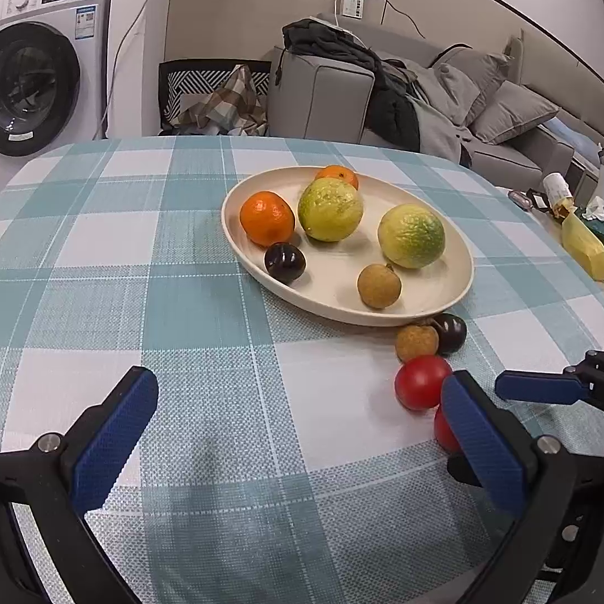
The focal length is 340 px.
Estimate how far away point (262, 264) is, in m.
0.289
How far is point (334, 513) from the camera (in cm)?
14.8
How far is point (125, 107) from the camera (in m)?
1.436
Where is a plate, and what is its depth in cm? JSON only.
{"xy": [420, 290], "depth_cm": 29.9}
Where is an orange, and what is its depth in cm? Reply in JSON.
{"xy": [266, 217], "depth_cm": 28.5}
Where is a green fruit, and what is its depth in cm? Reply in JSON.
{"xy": [412, 232], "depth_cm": 28.5}
